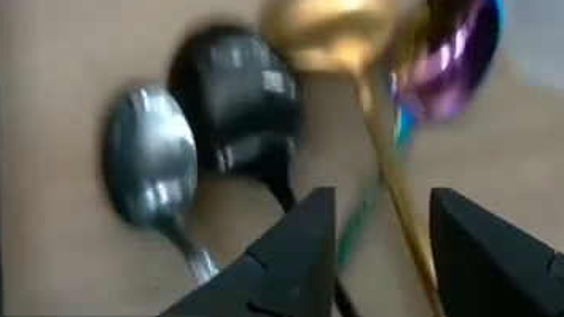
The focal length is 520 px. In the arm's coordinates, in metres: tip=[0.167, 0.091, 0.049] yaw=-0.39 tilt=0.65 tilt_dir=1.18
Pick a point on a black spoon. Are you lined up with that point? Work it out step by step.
Black spoon: pixel (233, 85)
Going straight down, the gripper lands at: (370, 239)
Gap right in the picture ≈ -0.047 m
Gap up in the picture ≈ 0.050 m
Picture right, in the arm's axes = (cos(yaw), sin(yaw)) = (cos(-0.39), sin(-0.39)) = (0.925, -0.380)
Picture up, in the arm's axes = (-sin(yaw), cos(yaw)) = (0.380, 0.925)
Move = gap right × picture right + gap up × picture up = -0.047 × (0.925, -0.380) + 0.050 × (0.380, 0.925) = (-0.024, 0.064) m
Target = tip + move = (0.167, 0.091) + (-0.024, 0.064) = (0.143, 0.155) m
Distance to move = √((-0.024)² + 0.064²) = 0.068 m
Lined up (within 0.02 m)? 0.068 ≥ 0.02, so no
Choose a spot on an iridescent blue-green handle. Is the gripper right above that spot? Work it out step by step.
Iridescent blue-green handle: pixel (349, 236)
Going straight down, the gripper lands at: (370, 239)
Gap right in the picture ≈ -0.007 m
Gap up in the picture ≈ 0.001 m
Picture right, in the arm's axes = (cos(yaw), sin(yaw)) = (cos(-0.39), sin(-0.39)) = (0.925, -0.380)
Picture up, in the arm's axes = (-sin(yaw), cos(yaw)) = (0.380, 0.925)
Move = gap right × picture right + gap up × picture up = -0.007 × (0.925, -0.380) + 0.001 × (0.380, 0.925) = (-0.006, 0.004) m
Target = tip + move = (0.167, 0.091) + (-0.006, 0.004) = (0.161, 0.095) m
Distance to move = √((-0.006)² + 0.004²) = 0.007 m
Lined up (within 0.02 m)? 0.007 < 0.02, so yes
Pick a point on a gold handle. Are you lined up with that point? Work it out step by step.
Gold handle: pixel (381, 140)
Going straight down, the gripper lands at: (370, 239)
Gap right in the picture ≈ 0.004 m
Gap up in the picture ≈ 0.035 m
Picture right, in the arm's axes = (cos(yaw), sin(yaw)) = (cos(-0.39), sin(-0.39)) = (0.925, -0.380)
Picture up, in the arm's axes = (-sin(yaw), cos(yaw)) = (0.380, 0.925)
Move = gap right × picture right + gap up × picture up = 0.004 × (0.925, -0.380) + 0.035 × (0.380, 0.925) = (0.017, 0.031) m
Target = tip + move = (0.167, 0.091) + (0.017, 0.031) = (0.184, 0.122) m
Distance to move = √(0.017² + 0.031²) = 0.035 m
Lined up (within 0.02 m)? 0.035 ≥ 0.02, so no
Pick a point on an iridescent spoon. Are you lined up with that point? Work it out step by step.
Iridescent spoon: pixel (453, 31)
Going straight down, the gripper lands at: (370, 239)
Gap right in the picture ≈ 0.028 m
Gap up in the picture ≈ 0.069 m
Picture right, in the arm's axes = (cos(yaw), sin(yaw)) = (cos(-0.39), sin(-0.39)) = (0.925, -0.380)
Picture up, in the arm's axes = (-sin(yaw), cos(yaw)) = (0.380, 0.925)
Move = gap right × picture right + gap up × picture up = 0.028 × (0.925, -0.380) + 0.069 × (0.380, 0.925) = (0.052, 0.053) m
Target = tip + move = (0.167, 0.091) + (0.052, 0.053) = (0.219, 0.144) m
Distance to move = √(0.052² + 0.053²) = 0.074 m
Lined up (within 0.02 m)? 0.074 ≥ 0.02, so no
